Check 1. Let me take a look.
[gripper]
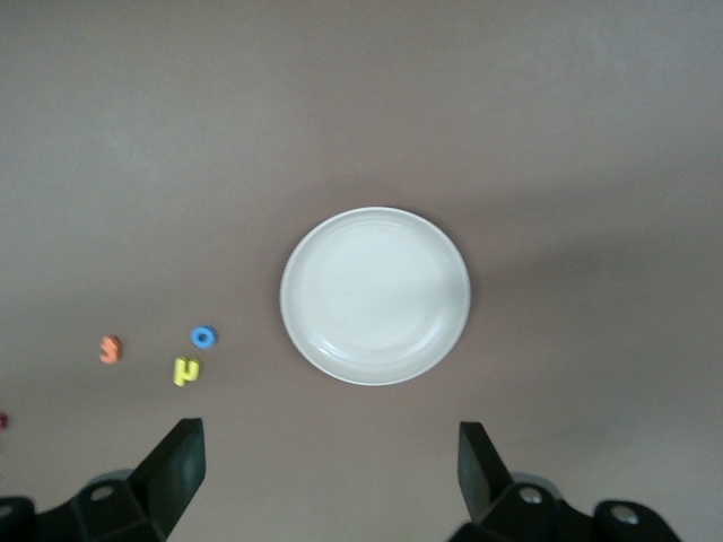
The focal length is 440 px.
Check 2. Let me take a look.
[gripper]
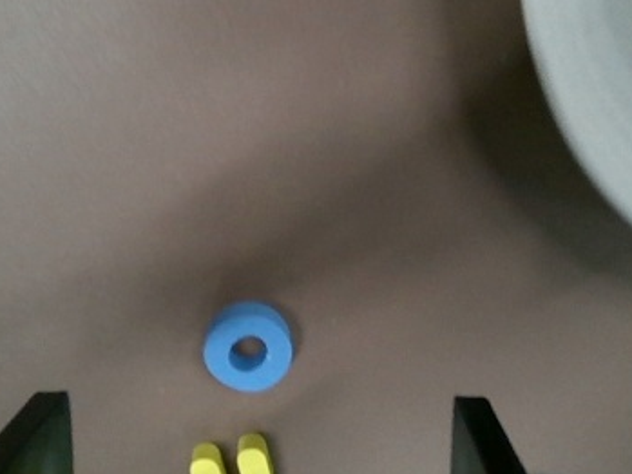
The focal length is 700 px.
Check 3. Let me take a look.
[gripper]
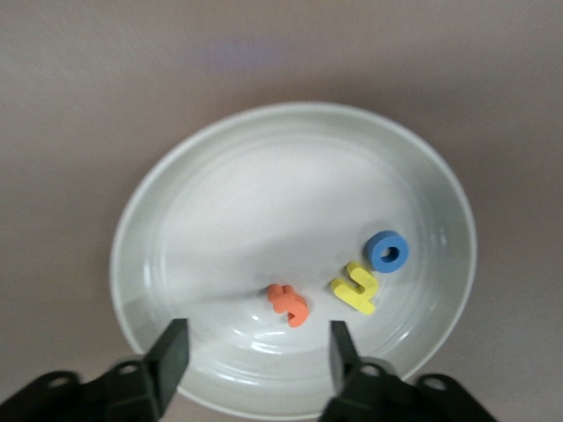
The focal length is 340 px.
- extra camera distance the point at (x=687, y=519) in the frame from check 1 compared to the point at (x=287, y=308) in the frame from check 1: 11 centimetres
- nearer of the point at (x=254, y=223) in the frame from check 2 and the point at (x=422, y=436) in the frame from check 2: the point at (x=254, y=223) in the frame from check 2
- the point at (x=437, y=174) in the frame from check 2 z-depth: 20 centimetres
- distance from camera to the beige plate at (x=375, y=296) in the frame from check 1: 48 centimetres
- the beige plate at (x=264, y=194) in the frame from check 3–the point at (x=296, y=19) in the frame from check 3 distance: 9 centimetres
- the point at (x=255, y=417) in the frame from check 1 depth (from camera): 53 centimetres
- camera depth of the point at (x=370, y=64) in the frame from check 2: 18 centimetres
